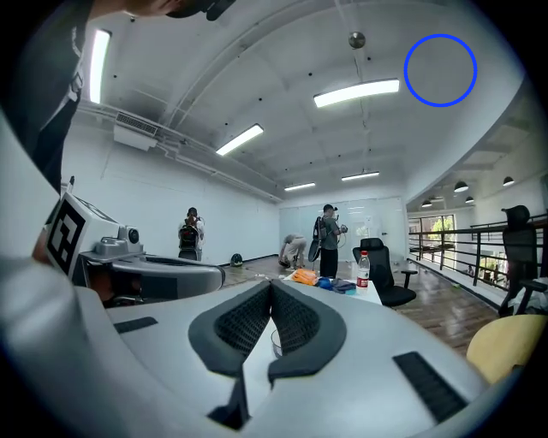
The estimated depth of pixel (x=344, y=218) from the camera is 4.94 m.
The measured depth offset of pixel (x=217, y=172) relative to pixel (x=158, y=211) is 0.85 m.
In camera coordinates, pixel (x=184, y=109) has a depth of 1.93 m.
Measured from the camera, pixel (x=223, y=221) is 4.31 m away.
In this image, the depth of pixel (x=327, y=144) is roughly 3.66 m.
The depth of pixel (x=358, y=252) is 1.56 m.
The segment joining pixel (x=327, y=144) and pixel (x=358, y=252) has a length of 3.58 m.
